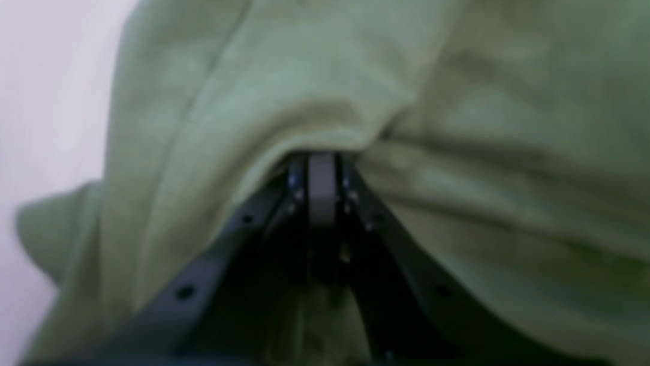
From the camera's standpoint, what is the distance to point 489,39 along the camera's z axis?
4.91 inches

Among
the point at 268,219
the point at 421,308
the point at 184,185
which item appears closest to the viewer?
the point at 421,308

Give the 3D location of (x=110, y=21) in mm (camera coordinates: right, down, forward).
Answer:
(-77, -58, 114)

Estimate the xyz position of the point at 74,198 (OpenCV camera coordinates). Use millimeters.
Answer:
(-96, 6, 122)

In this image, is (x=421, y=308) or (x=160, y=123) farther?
(x=160, y=123)

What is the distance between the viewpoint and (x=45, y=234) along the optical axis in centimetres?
12.5

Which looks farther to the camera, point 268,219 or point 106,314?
point 106,314

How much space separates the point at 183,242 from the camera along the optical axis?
120 mm

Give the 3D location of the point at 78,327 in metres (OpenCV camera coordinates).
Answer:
(-0.098, 0.057, 0.126)

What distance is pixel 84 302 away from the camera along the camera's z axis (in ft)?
0.409

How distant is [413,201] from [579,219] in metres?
0.063

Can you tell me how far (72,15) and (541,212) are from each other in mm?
187

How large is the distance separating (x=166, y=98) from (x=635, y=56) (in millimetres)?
172

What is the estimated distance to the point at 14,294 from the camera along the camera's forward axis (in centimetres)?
13.1

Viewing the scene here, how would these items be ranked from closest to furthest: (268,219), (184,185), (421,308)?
(421,308) < (268,219) < (184,185)

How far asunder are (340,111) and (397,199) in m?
0.040

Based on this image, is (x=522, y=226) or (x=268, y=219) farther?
(x=522, y=226)

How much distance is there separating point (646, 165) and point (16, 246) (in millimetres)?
243

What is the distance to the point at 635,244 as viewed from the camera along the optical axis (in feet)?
0.405

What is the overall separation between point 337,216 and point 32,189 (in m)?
0.122

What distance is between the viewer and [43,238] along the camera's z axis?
0.410 ft

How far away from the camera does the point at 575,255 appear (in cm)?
12.8

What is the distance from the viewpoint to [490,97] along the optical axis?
0.124 meters
